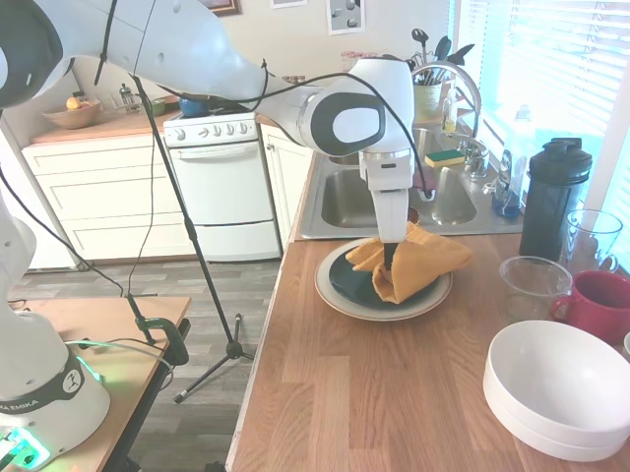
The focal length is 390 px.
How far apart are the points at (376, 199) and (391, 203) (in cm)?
2.2
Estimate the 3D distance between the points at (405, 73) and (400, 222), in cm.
20.8
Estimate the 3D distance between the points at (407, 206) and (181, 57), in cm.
34.0
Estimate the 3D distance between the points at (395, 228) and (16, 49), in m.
0.466
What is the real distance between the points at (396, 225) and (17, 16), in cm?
47.4
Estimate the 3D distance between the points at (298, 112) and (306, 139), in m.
0.043
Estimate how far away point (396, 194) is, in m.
0.552
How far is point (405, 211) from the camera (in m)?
0.549
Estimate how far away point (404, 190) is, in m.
0.555
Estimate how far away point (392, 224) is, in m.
0.557
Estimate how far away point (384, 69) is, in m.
0.524
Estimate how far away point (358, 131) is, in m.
0.522
